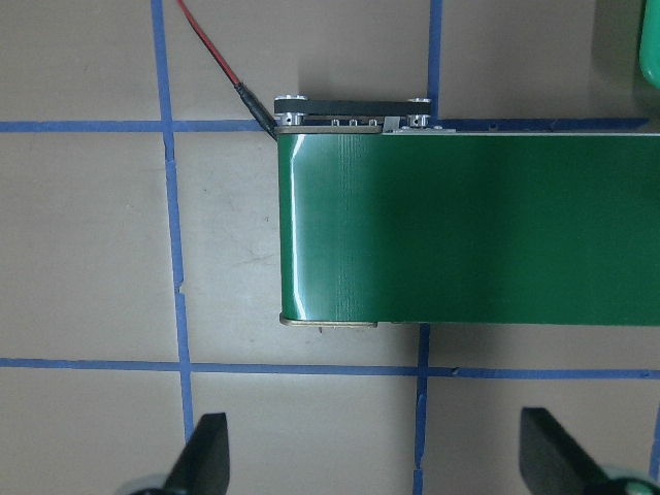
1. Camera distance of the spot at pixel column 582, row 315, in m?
0.377m
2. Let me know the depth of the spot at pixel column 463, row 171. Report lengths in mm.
360mm
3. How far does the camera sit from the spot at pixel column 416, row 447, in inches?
19.5in
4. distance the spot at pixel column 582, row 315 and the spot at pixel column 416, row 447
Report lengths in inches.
8.8in
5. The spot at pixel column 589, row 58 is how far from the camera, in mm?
403mm
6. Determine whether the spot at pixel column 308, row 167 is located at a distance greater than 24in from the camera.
No
